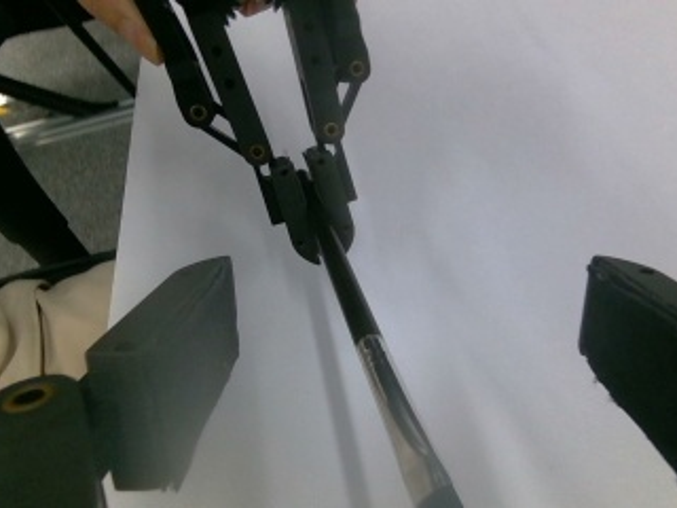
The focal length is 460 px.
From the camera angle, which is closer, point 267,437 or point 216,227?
point 267,437

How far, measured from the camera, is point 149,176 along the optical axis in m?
0.268

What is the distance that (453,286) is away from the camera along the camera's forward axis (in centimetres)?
20.2

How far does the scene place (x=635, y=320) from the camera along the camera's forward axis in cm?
7.6

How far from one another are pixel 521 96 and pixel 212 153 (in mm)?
177

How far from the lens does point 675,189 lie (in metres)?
0.207

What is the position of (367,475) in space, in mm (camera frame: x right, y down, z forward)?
(11, 83, 172)

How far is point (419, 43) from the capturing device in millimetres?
284

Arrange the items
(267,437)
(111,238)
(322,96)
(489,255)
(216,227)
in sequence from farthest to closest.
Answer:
1. (111,238)
2. (216,227)
3. (489,255)
4. (267,437)
5. (322,96)

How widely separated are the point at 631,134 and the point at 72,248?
0.575 m

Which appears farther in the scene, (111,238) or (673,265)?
(111,238)

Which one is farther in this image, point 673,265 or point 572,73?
point 572,73

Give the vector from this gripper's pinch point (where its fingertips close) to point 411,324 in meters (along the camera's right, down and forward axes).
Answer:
(0.015, 0.024, 0.086)

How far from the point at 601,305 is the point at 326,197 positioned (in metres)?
0.103

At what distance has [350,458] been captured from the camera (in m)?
0.177

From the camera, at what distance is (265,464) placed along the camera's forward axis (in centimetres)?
18.1

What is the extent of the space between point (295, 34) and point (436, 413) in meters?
0.146

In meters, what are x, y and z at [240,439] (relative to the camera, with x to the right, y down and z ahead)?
(-0.039, 0.074, 0.187)

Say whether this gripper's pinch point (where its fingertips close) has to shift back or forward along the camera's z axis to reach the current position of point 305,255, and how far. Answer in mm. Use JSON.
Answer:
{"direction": "forward", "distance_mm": 63}

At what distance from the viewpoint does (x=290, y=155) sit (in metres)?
0.256

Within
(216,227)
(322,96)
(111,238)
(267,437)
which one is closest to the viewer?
(322,96)

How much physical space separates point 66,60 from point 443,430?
55.63 inches

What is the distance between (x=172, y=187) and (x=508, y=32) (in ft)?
0.728

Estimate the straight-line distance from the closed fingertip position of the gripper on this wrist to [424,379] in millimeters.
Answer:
89

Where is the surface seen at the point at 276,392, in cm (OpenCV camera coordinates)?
(-2.6, 5.8, 19.4)

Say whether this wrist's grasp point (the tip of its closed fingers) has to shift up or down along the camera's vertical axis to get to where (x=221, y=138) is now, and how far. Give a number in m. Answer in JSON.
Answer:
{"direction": "up", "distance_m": 0.046}

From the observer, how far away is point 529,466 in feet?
0.536
